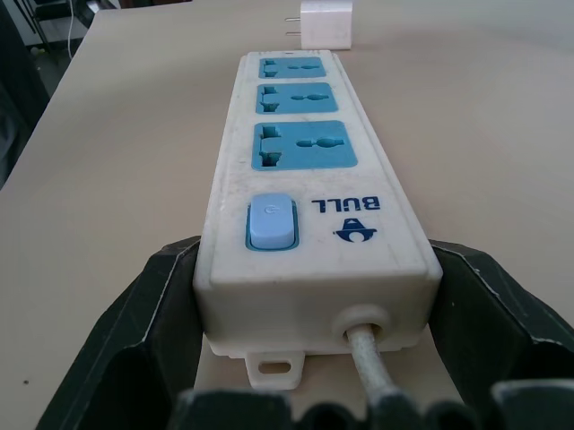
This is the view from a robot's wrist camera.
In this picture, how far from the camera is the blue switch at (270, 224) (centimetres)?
I'd estimate 8.3 centimetres.
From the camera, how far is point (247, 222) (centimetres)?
Its depth is about 8.9 centimetres.
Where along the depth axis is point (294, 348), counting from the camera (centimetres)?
Point (294, 348) sits about 8.8 centimetres away.
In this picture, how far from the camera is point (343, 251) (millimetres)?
Looks like 80 millimetres.
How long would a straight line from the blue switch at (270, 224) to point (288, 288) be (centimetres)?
About 1.6 centimetres.
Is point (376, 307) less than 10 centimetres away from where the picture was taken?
Yes.
